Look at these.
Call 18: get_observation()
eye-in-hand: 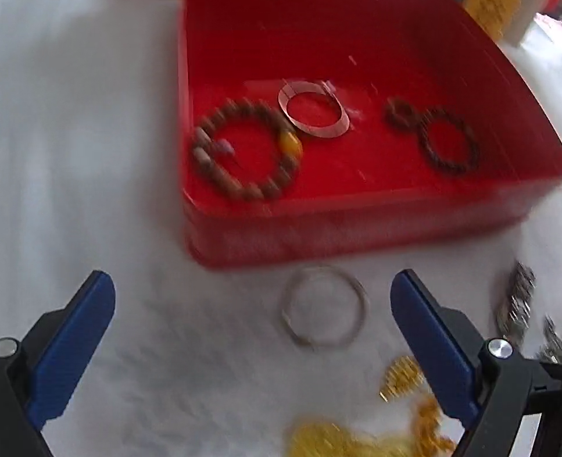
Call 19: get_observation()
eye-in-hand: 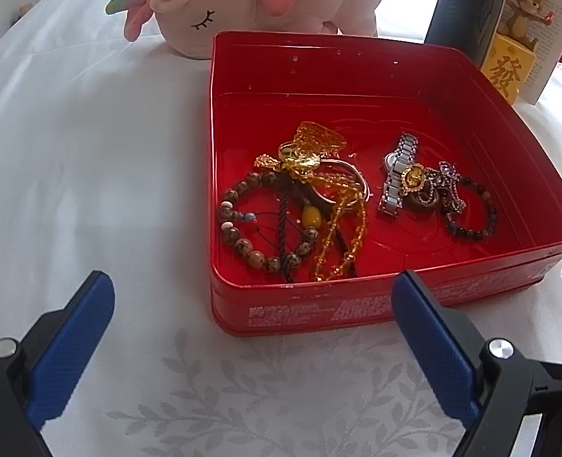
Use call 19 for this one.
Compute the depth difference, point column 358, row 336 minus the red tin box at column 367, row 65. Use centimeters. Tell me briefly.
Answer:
Looks like -10.5 centimeters.
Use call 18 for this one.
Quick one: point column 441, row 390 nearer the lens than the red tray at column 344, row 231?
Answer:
yes
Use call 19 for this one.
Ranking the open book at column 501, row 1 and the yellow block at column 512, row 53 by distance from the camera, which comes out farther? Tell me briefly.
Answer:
The yellow block, by depth.
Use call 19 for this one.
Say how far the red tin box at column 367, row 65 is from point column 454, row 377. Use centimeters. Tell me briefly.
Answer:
About 30.3 centimeters apart.
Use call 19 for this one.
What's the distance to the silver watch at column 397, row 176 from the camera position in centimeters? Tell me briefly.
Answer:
Approximately 26.8 centimeters.
